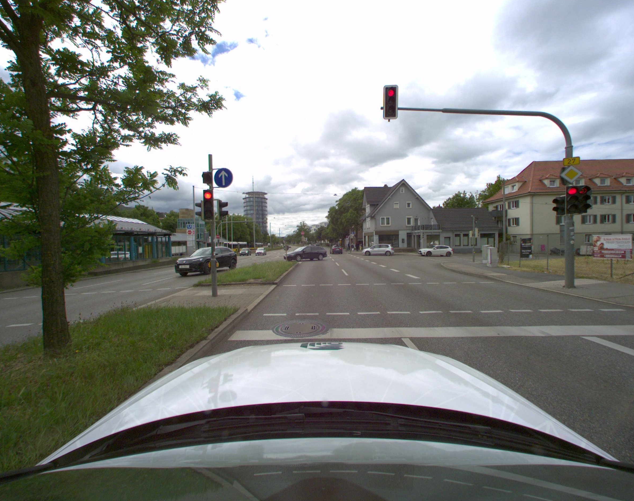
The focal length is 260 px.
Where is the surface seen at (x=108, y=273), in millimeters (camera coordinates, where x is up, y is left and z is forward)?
(-1567, 14502, 18054)

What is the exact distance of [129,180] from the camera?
11.1 feet

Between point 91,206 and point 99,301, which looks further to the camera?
point 99,301

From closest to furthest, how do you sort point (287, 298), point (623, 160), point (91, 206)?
1. point (91, 206)
2. point (287, 298)
3. point (623, 160)

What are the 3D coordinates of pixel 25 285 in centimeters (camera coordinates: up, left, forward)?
(-175, 1462, 1309)

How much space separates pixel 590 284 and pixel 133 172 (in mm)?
12876

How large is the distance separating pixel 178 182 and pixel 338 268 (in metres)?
13.6

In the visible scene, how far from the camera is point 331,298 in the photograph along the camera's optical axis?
7453 millimetres

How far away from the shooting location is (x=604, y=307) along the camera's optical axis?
598 cm

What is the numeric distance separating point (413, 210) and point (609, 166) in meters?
32.9

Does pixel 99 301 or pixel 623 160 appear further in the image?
pixel 623 160

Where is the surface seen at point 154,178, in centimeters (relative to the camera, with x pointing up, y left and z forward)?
(112, 257, 407)

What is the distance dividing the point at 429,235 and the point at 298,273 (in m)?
35.9

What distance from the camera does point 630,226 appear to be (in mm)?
39238

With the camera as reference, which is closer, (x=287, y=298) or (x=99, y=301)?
(x=287, y=298)

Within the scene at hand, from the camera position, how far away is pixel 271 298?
24.7ft

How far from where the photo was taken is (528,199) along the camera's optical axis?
130 ft

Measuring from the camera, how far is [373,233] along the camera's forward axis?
45.1 m

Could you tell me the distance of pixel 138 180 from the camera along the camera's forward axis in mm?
3493

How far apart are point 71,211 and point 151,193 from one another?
947mm

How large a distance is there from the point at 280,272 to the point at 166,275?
9.06 meters

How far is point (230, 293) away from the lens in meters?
8.34

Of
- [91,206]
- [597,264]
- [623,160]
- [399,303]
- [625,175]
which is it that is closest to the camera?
[91,206]
